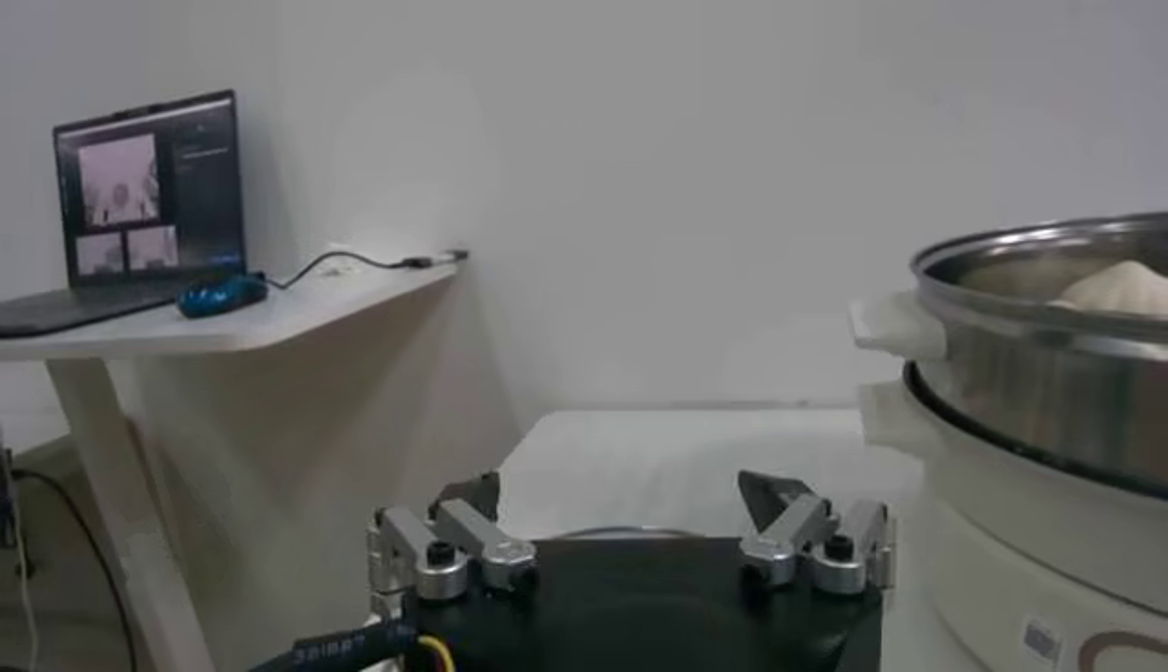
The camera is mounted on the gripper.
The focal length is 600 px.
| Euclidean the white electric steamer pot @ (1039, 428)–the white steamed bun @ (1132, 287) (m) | 0.19 |
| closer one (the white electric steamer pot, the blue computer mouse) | white electric steamer pot |
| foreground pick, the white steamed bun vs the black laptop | white steamed bun |
